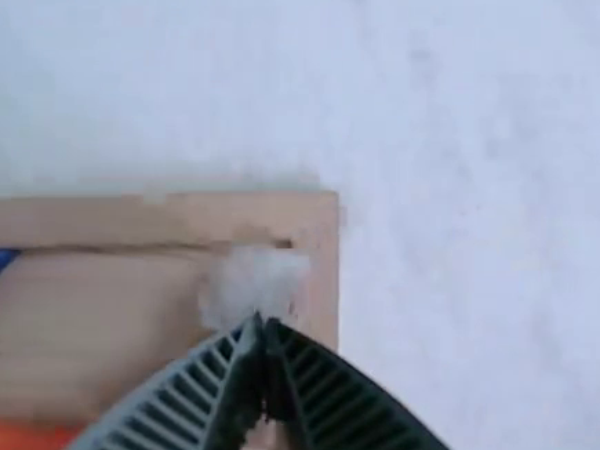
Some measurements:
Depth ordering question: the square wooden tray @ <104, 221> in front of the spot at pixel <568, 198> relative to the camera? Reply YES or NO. YES
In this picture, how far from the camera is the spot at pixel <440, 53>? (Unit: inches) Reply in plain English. The camera is separated from the spot at pixel <440, 53> by 5.1 in.
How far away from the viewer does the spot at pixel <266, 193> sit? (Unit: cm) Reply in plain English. Relative to the camera, the spot at pixel <266, 193> sits at a depth of 12.1 cm.
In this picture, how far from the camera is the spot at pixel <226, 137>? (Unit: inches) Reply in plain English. The camera is separated from the spot at pixel <226, 137> by 4.9 in.
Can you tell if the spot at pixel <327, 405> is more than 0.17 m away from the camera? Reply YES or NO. NO
